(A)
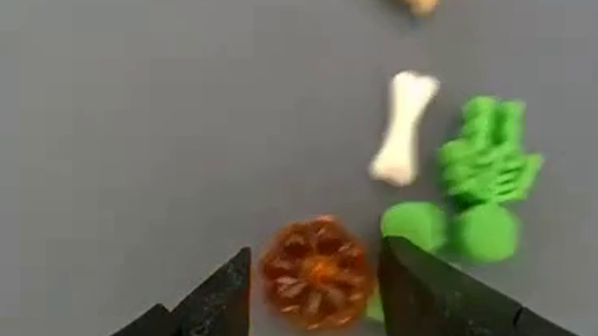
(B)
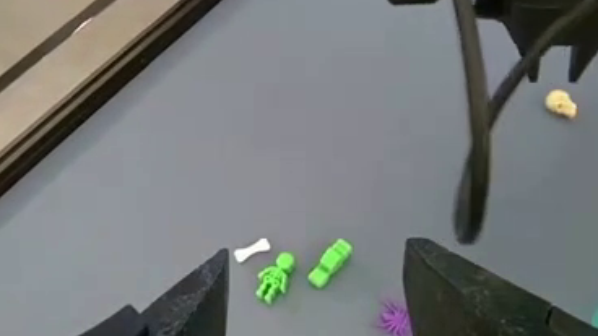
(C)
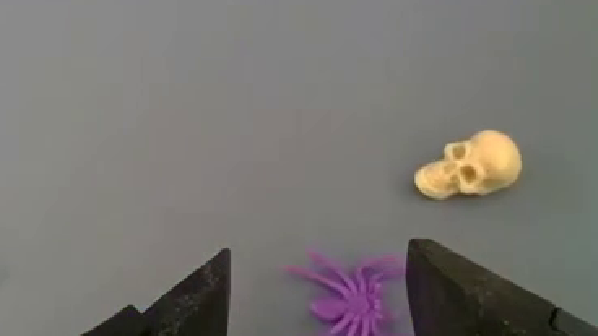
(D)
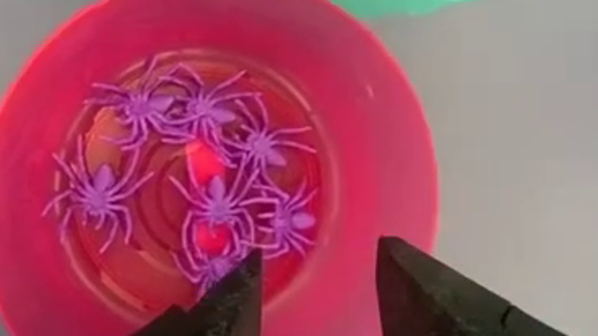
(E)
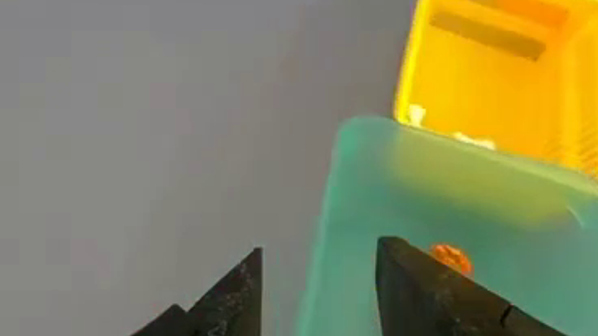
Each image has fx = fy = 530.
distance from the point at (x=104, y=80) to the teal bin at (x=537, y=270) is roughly 25.4 centimetres
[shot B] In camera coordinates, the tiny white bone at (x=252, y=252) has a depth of 36.1 centimetres.
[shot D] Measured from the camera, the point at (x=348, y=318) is 16.3 centimetres away.
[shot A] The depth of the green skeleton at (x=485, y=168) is 11.1 centimetres.
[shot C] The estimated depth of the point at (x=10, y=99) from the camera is 14.0 centimetres.
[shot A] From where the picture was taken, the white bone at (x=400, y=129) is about 11.4 centimetres away.
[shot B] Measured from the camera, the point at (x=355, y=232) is 36.9 centimetres away.
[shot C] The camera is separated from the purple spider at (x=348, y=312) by 11.9 centimetres.
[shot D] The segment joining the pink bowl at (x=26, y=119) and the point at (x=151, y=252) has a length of 6.0 centimetres.
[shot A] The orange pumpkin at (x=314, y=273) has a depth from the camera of 10.7 centimetres.
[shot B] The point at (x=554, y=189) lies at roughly 38.0 centimetres from the camera.
